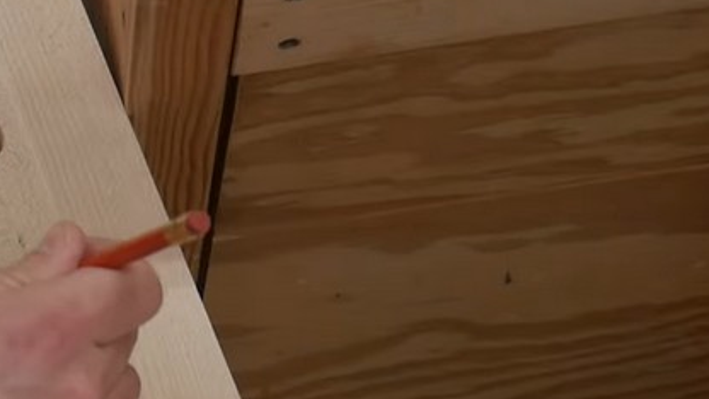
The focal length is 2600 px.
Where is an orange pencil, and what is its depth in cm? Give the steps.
Position in the image: (152, 242)
Opposite edges: (80, 266), (210, 219)
Span in pixels = sqrt((210 - 80)^2 + (266 - 219)^2) = 138 px
Actual span: about 5.0 cm
Distance from the camera = focal length * actual span / span in pixels = 2600 * 5.0 / 138 = 94.2 cm
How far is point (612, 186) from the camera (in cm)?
124.0
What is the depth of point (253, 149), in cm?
116.4
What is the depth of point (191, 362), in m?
1.01
